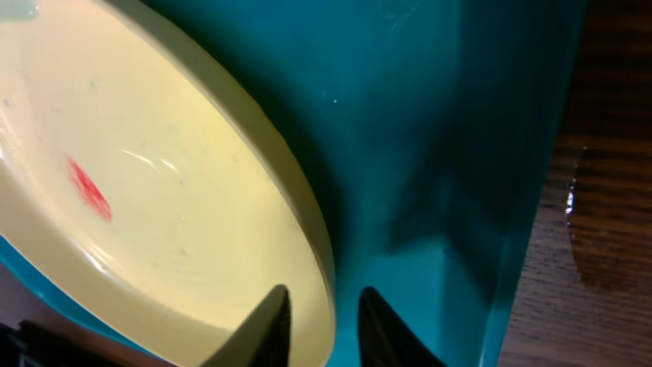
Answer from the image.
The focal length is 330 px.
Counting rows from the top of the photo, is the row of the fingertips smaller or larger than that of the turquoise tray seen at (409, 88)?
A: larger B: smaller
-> A
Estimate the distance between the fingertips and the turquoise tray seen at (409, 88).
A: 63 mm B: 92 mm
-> A
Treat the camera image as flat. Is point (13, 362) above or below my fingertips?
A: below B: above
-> A
